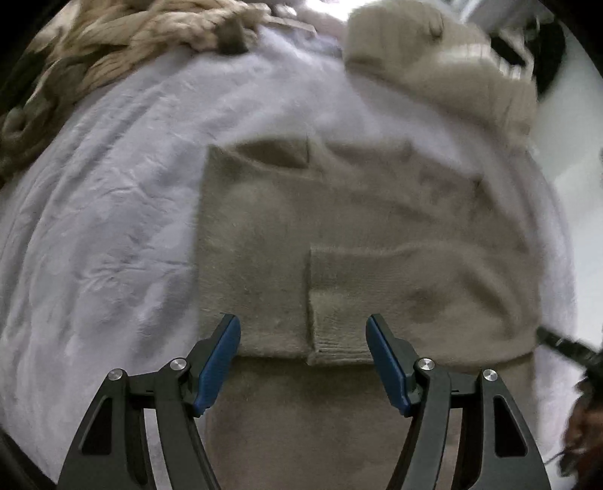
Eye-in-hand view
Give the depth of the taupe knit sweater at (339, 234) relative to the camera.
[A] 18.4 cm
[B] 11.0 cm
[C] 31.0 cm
A
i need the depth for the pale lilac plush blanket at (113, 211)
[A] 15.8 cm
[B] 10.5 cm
A
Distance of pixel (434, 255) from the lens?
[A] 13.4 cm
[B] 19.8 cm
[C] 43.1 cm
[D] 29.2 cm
B
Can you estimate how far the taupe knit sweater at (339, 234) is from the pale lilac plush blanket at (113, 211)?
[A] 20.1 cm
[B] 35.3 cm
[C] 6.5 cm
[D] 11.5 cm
A
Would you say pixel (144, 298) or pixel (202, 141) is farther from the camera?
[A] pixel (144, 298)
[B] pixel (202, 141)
B
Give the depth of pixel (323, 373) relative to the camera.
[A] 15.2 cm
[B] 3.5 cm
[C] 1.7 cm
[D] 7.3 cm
A
